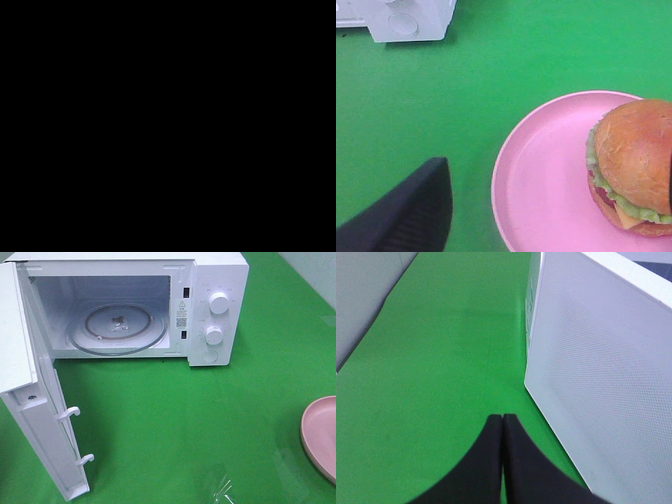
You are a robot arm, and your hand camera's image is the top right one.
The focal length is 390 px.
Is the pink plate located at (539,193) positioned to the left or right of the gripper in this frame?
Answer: left
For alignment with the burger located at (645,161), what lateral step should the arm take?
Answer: right: 7.3 cm
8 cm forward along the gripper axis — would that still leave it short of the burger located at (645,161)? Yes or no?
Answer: yes
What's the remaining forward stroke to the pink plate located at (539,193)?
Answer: approximately 22.0 cm
